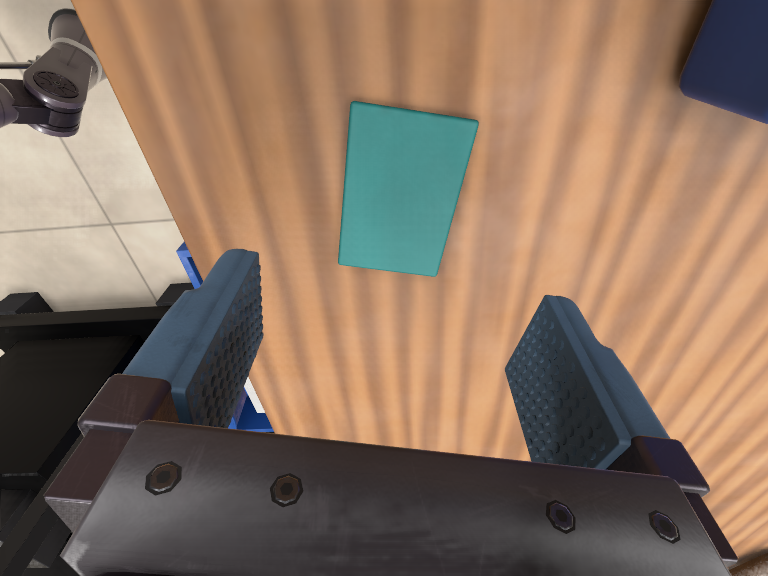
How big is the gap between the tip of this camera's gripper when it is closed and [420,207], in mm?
88

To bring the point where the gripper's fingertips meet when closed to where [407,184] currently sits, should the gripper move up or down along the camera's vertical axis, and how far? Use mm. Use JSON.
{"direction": "up", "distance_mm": 62}

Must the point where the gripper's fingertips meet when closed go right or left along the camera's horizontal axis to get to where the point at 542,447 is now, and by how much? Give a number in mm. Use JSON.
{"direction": "right", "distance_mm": 42}

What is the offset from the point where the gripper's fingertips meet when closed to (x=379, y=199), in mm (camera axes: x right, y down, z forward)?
(-6, -56, 67)

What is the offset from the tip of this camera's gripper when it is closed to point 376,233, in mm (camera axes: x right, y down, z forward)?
(-8, -40, 79)

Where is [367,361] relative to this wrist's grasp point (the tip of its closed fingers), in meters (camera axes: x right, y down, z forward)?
(-0.016, 0.044, 0.150)

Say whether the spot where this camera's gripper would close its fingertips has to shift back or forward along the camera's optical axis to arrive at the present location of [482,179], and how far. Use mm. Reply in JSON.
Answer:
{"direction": "forward", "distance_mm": 63}

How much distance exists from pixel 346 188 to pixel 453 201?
0.183 feet

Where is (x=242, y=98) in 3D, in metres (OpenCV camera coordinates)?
(-0.065, -0.087, 0.173)

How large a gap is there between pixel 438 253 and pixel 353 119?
0.09 m

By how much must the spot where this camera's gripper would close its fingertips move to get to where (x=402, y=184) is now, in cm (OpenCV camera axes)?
(0.5, -6.2, 6.2)

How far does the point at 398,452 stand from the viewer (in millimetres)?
64

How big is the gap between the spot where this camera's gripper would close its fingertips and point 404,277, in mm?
104

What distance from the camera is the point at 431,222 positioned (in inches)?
8.08

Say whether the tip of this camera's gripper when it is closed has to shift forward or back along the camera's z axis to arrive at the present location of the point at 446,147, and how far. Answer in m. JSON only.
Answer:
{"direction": "forward", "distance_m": 0.050}

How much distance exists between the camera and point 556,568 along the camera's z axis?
0.05m

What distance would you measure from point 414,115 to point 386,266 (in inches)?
3.31

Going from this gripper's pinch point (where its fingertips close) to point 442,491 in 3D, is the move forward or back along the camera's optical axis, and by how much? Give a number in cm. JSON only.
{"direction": "back", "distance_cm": 7.1}

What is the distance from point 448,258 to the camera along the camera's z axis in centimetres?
22.4

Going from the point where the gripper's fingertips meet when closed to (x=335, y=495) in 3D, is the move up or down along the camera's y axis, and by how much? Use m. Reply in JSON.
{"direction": "down", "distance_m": 0.021}
